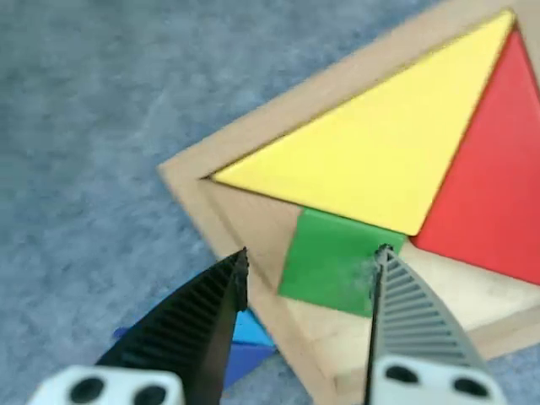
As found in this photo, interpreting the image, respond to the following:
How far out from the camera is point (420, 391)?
0.228 ft

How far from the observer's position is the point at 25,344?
16.3 cm

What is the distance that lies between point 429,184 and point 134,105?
9.7cm

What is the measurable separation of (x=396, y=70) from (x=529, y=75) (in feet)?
0.12

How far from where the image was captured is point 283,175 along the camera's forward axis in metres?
0.12

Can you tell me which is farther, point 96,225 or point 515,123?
point 96,225

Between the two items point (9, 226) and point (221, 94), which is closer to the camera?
point (221, 94)

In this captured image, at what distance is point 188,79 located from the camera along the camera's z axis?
11.9 cm

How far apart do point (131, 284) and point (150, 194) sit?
40 millimetres

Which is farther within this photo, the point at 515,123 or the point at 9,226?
the point at 9,226

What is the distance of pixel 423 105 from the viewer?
0.362ft

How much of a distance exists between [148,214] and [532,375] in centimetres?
16.7

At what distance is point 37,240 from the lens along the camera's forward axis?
14.3 centimetres

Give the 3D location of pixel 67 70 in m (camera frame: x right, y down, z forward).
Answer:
(-0.063, -0.041, 0.119)

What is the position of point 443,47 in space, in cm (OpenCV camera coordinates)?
(4.7, -4.2, 10.4)

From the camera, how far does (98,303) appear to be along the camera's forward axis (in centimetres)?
15.3

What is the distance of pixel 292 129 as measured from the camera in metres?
0.12
